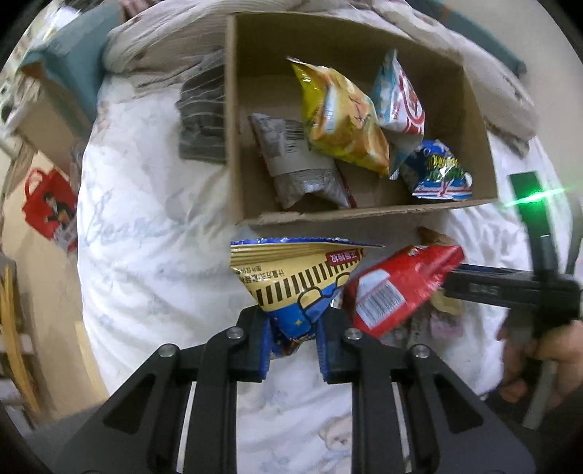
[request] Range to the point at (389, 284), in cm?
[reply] around 13.7cm
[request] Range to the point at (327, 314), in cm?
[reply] around 9.3cm
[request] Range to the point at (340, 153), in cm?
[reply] around 15.4cm
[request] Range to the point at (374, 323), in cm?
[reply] around 12.5cm
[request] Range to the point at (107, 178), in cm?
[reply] around 22.3cm
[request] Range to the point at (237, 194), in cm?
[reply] around 12.6cm
